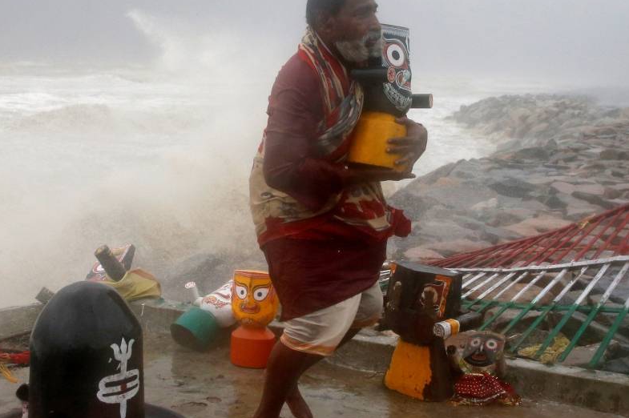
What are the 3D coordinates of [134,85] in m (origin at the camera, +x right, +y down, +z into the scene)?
(-10.36, -7.06, 43.81)

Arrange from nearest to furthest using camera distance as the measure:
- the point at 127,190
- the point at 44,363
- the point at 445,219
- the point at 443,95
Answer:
the point at 44,363 → the point at 445,219 → the point at 127,190 → the point at 443,95

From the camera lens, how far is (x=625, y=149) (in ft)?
56.4

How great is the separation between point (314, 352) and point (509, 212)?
27.2 feet

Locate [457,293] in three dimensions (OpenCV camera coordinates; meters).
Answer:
(0.72, 0.43, 3.88)

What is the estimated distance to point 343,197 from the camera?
114 inches

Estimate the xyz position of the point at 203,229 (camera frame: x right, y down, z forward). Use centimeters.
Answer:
(-190, 35, 1287)

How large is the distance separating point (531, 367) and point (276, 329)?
1481 mm

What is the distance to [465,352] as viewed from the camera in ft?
12.8

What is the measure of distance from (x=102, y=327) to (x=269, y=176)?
826mm

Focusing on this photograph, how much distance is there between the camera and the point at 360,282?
300cm

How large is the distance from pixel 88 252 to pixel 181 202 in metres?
2.49

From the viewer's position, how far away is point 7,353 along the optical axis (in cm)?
448

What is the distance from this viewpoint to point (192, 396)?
12.9 ft

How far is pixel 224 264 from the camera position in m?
9.31

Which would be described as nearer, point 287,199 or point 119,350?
point 119,350

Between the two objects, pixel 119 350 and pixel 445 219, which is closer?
pixel 119 350

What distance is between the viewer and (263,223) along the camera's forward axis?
2.97m

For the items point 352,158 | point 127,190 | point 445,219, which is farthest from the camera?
point 127,190

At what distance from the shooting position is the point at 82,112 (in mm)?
26582

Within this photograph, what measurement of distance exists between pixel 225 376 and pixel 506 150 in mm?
19730

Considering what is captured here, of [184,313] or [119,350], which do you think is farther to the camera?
[184,313]

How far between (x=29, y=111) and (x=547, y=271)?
25.5 meters
